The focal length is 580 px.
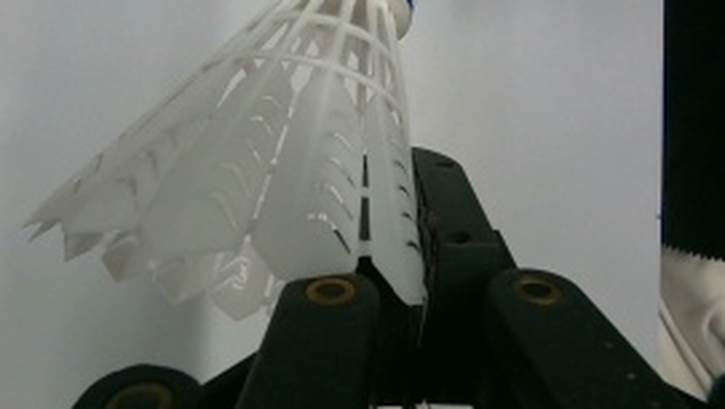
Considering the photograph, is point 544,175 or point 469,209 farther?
point 544,175

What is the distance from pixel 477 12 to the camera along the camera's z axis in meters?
0.276

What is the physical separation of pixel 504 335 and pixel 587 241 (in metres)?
0.233

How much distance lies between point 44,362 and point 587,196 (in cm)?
26.0

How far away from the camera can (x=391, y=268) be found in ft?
0.278

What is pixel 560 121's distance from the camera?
281mm

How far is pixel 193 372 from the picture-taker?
0.259 meters

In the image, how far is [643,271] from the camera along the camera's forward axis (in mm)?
286

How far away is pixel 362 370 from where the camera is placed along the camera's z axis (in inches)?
2.41

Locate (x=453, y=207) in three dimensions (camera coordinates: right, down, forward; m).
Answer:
(0.014, 0.000, 0.093)

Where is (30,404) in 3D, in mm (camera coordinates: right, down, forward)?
(-144, 87, 250)

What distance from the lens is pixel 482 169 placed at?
27.6 cm

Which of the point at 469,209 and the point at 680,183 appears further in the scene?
the point at 680,183

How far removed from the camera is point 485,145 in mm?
277

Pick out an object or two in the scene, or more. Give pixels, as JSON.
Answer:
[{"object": "shuttlecock", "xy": [314, 140]}]

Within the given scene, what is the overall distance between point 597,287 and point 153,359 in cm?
20.9

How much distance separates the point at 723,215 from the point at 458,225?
273mm
